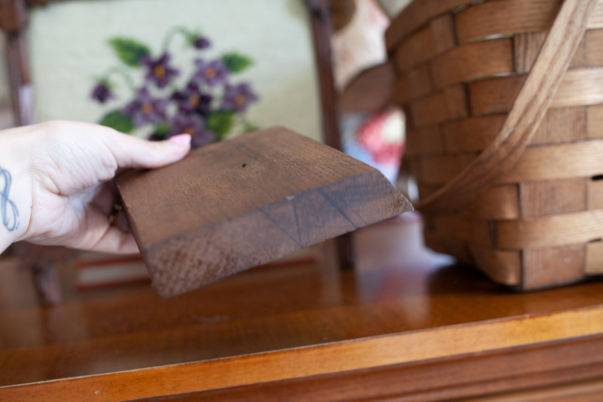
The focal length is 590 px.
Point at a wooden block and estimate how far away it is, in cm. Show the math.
Pixel: (248, 204)
Opposite edges: (134, 228), (383, 178)
Size in the image = √((383 - 134)² + (228 - 178)²) = 254 px
Actual size ≈ 17.5 cm
Distance from the camera = focal length · actual size / size in the image = 590 · 17.5 / 254 = 40.6 cm
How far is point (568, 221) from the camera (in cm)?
53.6
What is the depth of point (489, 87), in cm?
53.2
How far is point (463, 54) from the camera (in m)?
0.541
